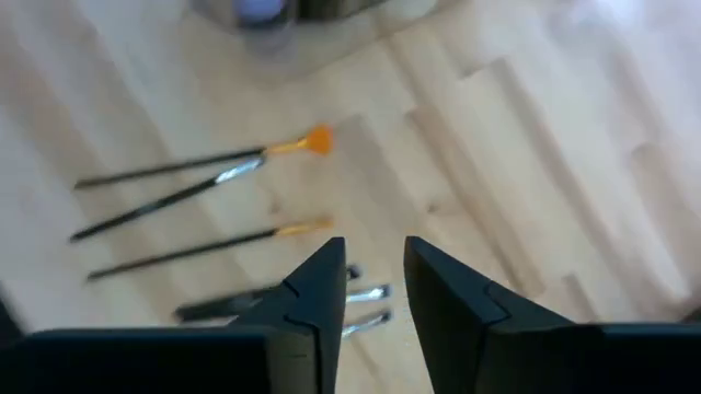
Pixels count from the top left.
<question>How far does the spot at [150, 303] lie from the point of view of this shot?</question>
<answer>The camera is 249 mm from the spot at [150, 303].</answer>
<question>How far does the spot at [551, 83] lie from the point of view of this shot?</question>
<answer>The camera is 295 mm from the spot at [551, 83].</answer>
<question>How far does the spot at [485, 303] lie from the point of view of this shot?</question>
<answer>The camera is 66 mm from the spot at [485, 303].</answer>
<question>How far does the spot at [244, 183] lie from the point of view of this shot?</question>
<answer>The camera is 259 mm from the spot at [244, 183].</answer>
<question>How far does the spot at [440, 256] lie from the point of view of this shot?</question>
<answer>The camera is 90 mm from the spot at [440, 256].</answer>
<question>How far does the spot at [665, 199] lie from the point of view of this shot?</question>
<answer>The camera is 308 mm from the spot at [665, 199].</answer>
